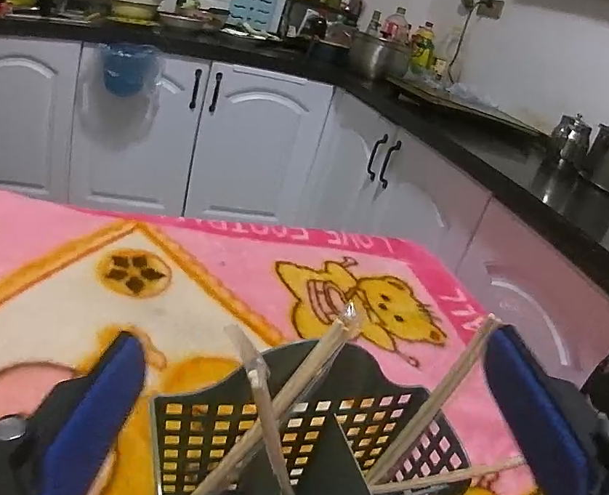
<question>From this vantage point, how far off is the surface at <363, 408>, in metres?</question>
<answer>0.271 metres</answer>
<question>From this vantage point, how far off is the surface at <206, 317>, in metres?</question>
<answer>0.462 metres</answer>
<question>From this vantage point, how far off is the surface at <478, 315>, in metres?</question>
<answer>0.609 metres</answer>
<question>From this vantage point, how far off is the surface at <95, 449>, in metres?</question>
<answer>0.084 metres</answer>
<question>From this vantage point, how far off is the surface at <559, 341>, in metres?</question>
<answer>0.561 metres</answer>
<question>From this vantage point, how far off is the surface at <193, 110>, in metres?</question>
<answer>1.311 metres</answer>
